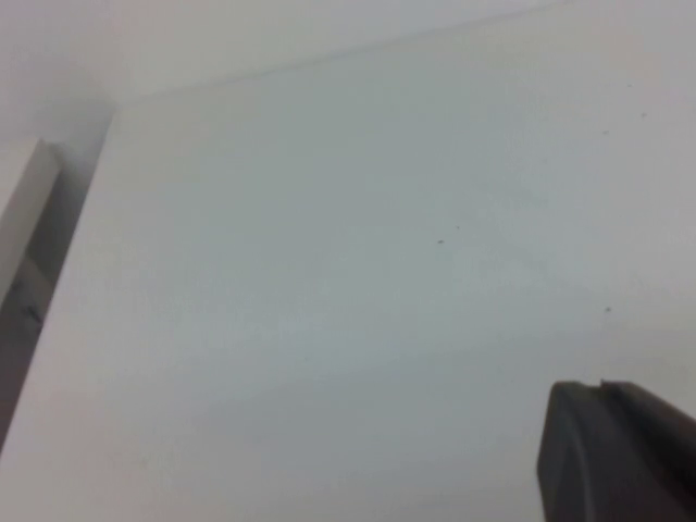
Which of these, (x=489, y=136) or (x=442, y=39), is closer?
(x=489, y=136)

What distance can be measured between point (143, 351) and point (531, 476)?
19.8cm

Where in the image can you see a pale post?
(24, 212)

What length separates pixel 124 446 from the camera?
29.7cm

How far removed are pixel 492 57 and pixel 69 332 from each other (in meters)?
0.341

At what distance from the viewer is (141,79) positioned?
1.761ft

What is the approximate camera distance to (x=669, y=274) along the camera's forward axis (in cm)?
30.6

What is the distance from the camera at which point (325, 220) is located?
15.22 inches

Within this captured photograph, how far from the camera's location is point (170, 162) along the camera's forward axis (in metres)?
0.471

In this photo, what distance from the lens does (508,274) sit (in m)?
0.325

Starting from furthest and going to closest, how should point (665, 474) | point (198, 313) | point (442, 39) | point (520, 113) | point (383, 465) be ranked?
point (442, 39)
point (520, 113)
point (198, 313)
point (383, 465)
point (665, 474)

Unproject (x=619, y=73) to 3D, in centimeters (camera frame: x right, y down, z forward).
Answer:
(17.5, -12.7, 43.5)

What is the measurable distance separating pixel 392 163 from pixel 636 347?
0.192 meters

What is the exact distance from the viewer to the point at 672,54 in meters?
0.439

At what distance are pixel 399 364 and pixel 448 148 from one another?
0.557 ft

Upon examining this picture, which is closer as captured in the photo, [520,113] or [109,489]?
[109,489]

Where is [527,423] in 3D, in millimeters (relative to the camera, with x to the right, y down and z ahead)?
(71, 62, 265)

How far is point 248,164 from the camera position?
17.67 inches
